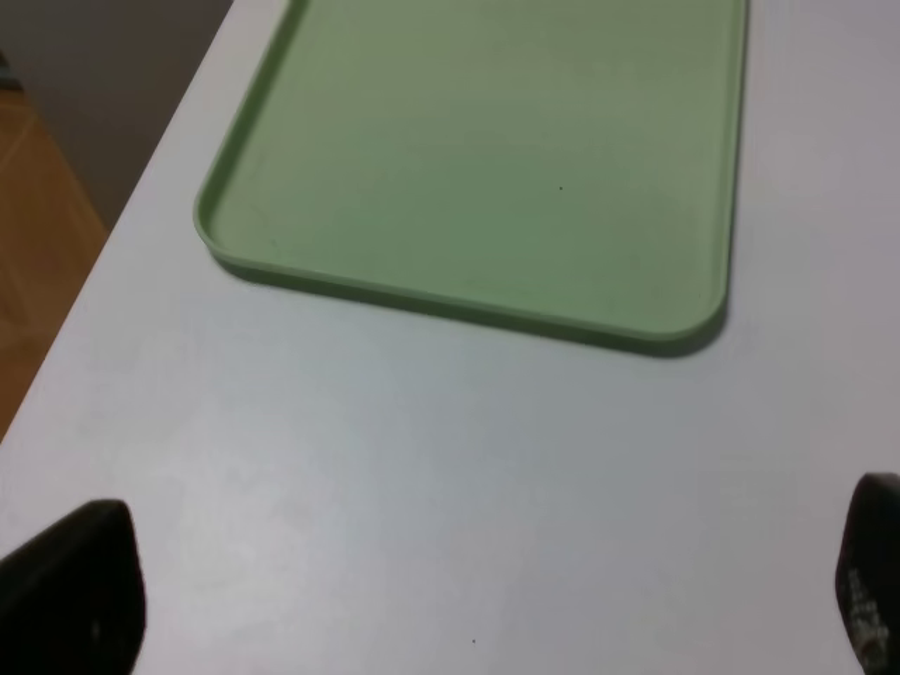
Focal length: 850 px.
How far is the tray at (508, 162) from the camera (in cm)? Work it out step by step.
Actual size ≈ 26.7 cm
Edges: (226, 141), (735, 178)
Size in pixels = √((735 - 226)² + (178 - 141)²) = 510 px
Depth = focal length × actual size / size in pixels = 850 × 26.7 / 510 = 44.5 cm
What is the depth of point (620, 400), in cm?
38.4
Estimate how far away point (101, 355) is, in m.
0.400
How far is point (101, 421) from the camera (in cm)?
38.2
